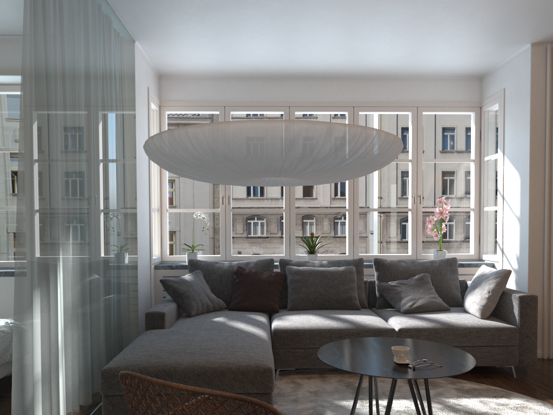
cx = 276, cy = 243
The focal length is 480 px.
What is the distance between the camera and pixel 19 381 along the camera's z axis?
2138 millimetres

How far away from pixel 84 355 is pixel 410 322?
94.4 inches

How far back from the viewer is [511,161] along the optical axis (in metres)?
4.54

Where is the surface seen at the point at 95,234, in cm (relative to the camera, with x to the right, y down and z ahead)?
(-118, -6, 313)

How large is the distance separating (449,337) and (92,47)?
10.7 ft

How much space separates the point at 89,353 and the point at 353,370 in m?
1.68

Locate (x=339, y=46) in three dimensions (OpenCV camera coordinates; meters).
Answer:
(0.56, -1.75, 4.24)

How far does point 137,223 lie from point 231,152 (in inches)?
88.6

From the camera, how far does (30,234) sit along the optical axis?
225 cm

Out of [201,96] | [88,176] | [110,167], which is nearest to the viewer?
[88,176]

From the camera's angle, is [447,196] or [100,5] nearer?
[100,5]

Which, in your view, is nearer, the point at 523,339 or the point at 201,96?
the point at 523,339

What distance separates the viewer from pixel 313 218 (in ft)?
195

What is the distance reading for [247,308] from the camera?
4219 mm

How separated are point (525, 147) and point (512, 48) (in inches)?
35.7

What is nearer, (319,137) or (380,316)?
(319,137)

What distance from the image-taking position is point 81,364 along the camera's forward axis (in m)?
2.87

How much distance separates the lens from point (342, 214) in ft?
191

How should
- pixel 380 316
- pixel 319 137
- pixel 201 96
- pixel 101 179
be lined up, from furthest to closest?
pixel 201 96 > pixel 380 316 > pixel 101 179 > pixel 319 137

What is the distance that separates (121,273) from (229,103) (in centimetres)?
231

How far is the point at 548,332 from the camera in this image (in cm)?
429

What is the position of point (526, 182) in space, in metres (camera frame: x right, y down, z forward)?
(2.24, -0.55, 4.29)

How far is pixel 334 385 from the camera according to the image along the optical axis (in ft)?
11.6
